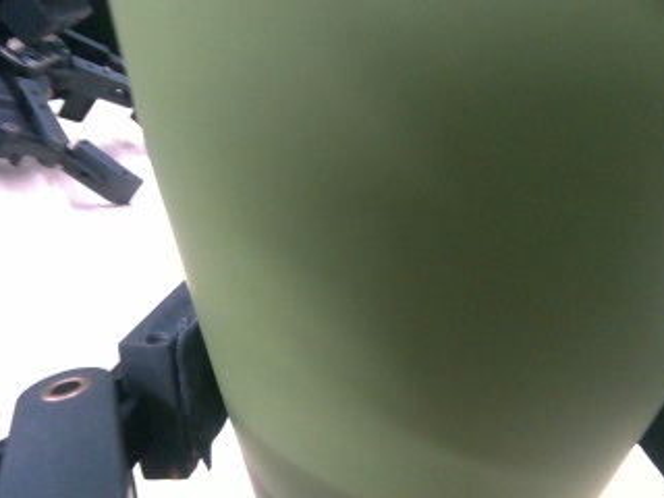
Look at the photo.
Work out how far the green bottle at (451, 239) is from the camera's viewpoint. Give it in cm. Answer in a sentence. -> The green bottle at (451, 239) sits 4.0 cm from the camera.
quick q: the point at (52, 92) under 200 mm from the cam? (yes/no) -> No
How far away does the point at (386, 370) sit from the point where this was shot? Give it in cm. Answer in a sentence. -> The estimated depth of the point at (386, 370) from the camera is 5.0 cm.
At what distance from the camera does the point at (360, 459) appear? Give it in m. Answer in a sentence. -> The point at (360, 459) is at a depth of 0.061 m.
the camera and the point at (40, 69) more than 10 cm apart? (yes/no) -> Yes
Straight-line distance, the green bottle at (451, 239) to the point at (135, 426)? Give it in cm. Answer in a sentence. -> distance from the green bottle at (451, 239) to the point at (135, 426) is roughly 5.6 cm
